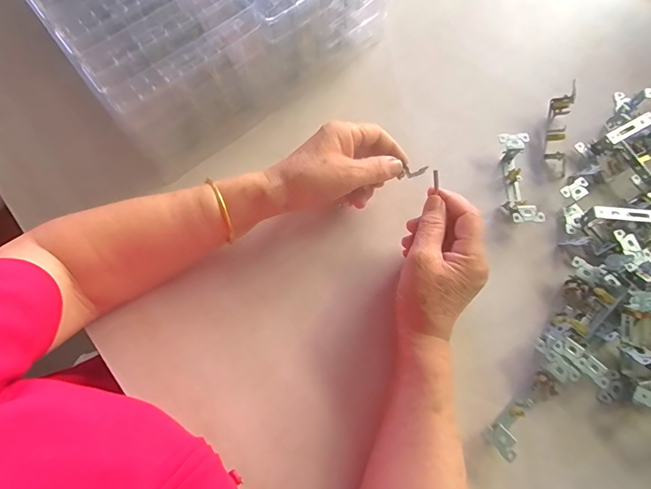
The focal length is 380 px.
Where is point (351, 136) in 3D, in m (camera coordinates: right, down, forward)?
(0.025, -0.102, 0.363)

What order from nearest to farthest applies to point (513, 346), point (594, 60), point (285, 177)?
point (285, 177) → point (513, 346) → point (594, 60)

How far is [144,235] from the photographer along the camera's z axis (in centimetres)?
34.1

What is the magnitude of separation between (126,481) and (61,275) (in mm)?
191

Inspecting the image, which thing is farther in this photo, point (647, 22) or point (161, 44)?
point (647, 22)

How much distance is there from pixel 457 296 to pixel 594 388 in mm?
186

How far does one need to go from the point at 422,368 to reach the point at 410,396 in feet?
0.08

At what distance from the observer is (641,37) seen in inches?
19.80

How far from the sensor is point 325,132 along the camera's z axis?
363 millimetres

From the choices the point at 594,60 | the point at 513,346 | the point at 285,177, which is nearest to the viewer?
the point at 285,177

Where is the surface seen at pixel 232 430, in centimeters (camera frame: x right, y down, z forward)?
(-9.0, 18.0, 36.9)

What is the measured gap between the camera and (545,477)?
35.4cm

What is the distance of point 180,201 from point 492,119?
14.92 inches

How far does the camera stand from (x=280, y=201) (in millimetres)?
358

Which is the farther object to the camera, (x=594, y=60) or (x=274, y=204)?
(x=594, y=60)

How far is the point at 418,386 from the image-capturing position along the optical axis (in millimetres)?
323

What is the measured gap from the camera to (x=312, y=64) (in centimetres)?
47.9

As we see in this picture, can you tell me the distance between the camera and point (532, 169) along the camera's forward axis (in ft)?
1.45

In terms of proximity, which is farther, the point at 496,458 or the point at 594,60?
the point at 594,60

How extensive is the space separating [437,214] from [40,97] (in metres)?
0.56

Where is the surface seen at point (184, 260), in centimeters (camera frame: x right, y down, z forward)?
(-13.9, 1.6, 37.5)

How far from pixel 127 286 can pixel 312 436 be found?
9.06 inches

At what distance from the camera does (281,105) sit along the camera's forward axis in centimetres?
47.9
